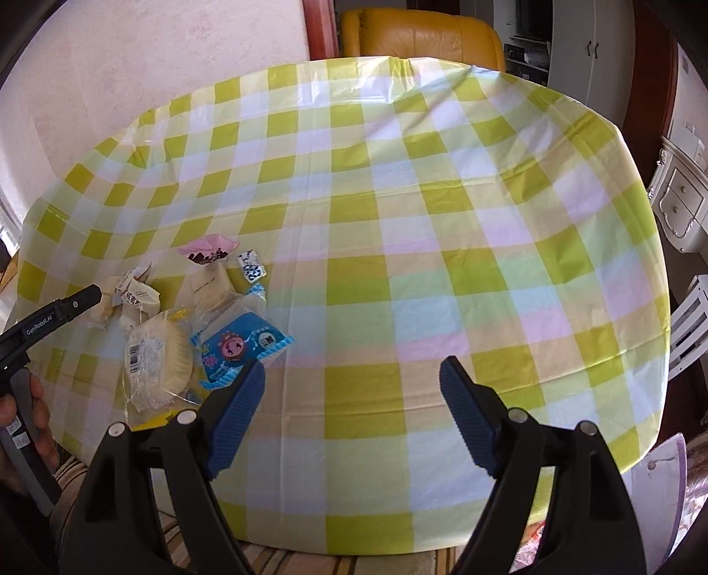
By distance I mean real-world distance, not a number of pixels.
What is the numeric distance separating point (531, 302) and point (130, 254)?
0.528m

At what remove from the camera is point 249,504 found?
136mm

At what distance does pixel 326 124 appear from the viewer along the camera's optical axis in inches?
15.75

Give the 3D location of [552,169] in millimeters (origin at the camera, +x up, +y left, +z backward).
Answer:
(145, -237, -236)

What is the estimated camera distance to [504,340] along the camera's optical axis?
19.7 centimetres

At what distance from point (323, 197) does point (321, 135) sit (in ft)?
0.497

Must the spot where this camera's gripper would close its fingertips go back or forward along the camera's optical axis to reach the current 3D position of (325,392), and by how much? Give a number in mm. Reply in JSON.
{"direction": "forward", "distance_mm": 58}

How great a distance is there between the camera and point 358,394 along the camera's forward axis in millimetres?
185

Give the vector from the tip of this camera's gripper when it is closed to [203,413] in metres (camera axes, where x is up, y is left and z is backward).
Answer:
(-0.003, 0.049, 0.057)

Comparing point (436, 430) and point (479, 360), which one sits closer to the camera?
point (436, 430)

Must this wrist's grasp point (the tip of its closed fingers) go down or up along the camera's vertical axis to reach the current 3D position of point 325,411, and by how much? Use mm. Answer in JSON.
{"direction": "down", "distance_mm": 48}

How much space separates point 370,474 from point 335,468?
2.4cm

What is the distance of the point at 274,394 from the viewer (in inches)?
7.42

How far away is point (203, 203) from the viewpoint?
1.188 ft

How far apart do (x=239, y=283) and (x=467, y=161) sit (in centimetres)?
32.4

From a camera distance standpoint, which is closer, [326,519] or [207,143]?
[326,519]

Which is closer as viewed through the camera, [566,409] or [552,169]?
[566,409]

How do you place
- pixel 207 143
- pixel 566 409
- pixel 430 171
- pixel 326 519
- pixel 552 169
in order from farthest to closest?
pixel 207 143 > pixel 430 171 > pixel 552 169 > pixel 566 409 > pixel 326 519

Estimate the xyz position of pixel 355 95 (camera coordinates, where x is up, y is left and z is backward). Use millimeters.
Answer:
(351, -4, -397)

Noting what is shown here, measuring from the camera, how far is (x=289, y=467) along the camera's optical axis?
0.507 ft

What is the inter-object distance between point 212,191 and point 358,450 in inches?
16.20

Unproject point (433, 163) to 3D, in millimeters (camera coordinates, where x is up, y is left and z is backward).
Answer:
(173, -109, -331)

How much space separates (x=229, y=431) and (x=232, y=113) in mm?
537

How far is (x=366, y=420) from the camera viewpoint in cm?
17.3

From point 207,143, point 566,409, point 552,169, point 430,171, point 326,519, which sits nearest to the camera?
point 326,519

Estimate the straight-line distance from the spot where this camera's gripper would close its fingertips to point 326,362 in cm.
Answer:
7.8

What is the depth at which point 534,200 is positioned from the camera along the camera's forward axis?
0.844ft
